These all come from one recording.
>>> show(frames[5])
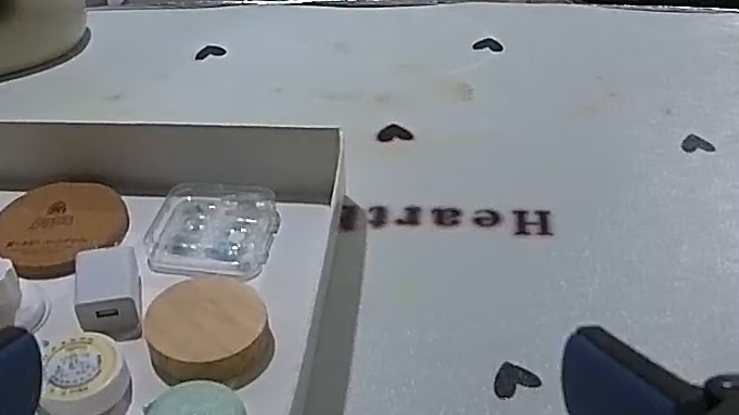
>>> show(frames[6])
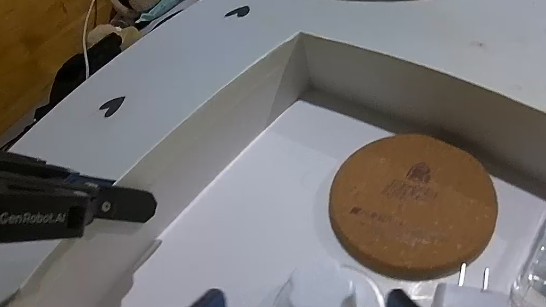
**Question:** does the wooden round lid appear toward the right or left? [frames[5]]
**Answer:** left

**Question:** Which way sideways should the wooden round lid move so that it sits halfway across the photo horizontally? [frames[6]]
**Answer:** left

